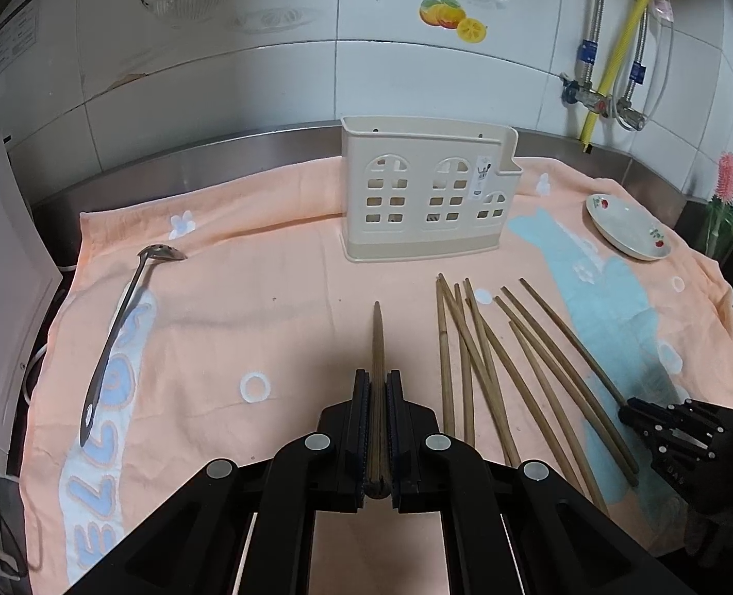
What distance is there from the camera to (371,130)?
289 mm

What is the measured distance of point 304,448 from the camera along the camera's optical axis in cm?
7.2

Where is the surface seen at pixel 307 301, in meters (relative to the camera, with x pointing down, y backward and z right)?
(0.003, -0.296, -0.055)

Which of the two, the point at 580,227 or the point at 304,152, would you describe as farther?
the point at 580,227

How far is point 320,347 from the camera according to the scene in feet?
0.86

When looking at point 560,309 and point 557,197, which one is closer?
point 560,309

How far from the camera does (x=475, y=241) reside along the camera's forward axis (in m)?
0.35

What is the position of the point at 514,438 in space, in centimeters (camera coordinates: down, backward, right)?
(10.8, -20.7, 11.2)

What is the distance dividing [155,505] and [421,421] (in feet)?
0.71

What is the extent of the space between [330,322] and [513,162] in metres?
0.27

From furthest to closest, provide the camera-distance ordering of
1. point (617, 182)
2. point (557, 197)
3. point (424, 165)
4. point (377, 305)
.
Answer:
point (617, 182)
point (557, 197)
point (377, 305)
point (424, 165)

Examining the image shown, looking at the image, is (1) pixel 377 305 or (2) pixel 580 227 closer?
(1) pixel 377 305

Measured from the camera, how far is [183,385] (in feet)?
0.74

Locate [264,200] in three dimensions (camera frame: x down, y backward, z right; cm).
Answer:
(-11.7, -35.8, -12.4)

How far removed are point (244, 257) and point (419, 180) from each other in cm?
20.4

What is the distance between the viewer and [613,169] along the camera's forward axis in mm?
476

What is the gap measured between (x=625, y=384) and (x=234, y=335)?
381mm

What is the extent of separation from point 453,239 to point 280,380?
0.23 metres

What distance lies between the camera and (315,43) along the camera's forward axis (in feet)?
0.91

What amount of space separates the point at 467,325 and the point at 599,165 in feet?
1.64

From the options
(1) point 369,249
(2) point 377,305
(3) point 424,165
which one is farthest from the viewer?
(1) point 369,249

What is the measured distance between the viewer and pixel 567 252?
379mm

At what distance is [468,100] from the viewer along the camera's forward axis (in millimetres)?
370
